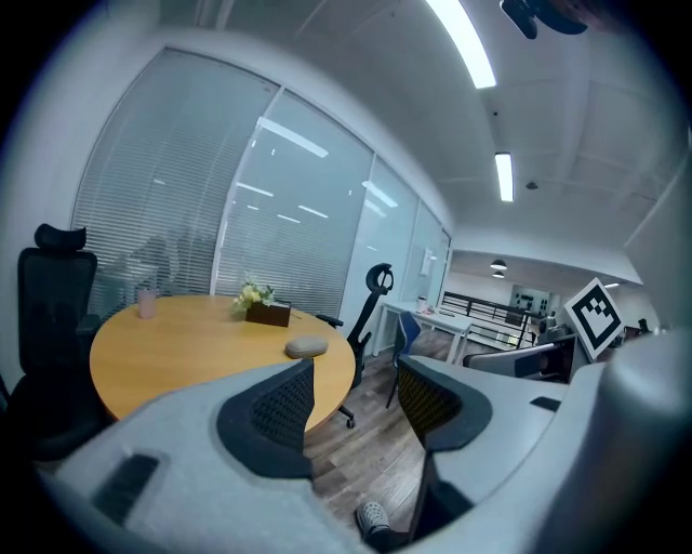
**Question:** How far off is the case at (306,346) from pixel (245,216)? Report lengths in meters.
**Answer:** 0.90 meters.

**Question:** Judging by depth only, is pixel (443,278) nearer to the viewer than pixel (308,301)? (Y/N)
**Answer:** N.

**Question:** How far back from the case at (306,346) is pixel (389,189) along the optical axis? Report lengths in meters.
**Answer:** 1.24 meters.

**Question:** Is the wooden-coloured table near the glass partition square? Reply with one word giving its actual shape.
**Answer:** Round

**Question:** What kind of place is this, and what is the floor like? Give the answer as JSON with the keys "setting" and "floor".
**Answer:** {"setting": "office", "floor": "wood-look planks"}

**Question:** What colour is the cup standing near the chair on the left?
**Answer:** Pale pink

**Question:** In this picture, how far from the camera is pixel (378,255)? Report lengths in meters.
**Answer:** 1.81 meters.

